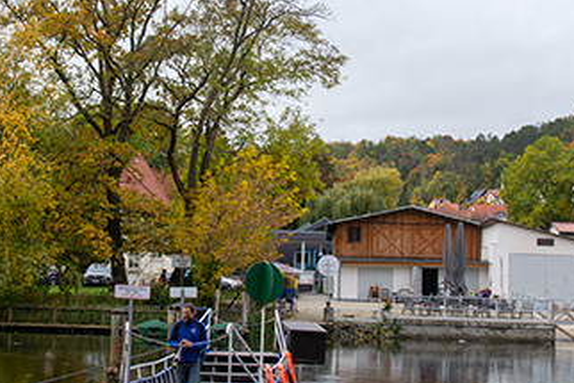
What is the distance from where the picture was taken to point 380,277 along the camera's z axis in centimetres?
5136

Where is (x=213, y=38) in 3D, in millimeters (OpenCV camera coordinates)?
(-3072, -6364, 37946)

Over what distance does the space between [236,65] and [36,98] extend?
830 cm

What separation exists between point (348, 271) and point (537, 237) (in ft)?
33.5

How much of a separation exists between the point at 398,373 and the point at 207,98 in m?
16.0

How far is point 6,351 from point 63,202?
366 inches

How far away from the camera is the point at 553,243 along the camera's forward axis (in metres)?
48.2

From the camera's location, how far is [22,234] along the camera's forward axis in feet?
118

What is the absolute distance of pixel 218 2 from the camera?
124 feet

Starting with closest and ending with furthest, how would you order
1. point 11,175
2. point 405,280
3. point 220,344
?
point 220,344
point 11,175
point 405,280

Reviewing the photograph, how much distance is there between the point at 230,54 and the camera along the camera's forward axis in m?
38.2

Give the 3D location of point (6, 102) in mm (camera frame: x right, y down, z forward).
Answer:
(-10934, -3474, 35216)

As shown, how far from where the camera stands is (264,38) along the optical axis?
129 ft

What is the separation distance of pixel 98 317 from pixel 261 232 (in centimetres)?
743

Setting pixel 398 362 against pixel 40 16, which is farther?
pixel 40 16

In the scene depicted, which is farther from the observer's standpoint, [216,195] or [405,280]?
[405,280]

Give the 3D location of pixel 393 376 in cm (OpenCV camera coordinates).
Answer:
(285, 500, 2507)

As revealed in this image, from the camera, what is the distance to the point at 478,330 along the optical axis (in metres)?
38.1

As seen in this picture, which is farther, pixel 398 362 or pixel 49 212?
pixel 49 212

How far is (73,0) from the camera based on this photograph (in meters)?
36.2

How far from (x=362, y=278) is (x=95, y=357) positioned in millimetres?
26059

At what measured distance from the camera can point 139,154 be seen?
141 feet

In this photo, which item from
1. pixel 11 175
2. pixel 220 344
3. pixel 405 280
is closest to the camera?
pixel 220 344
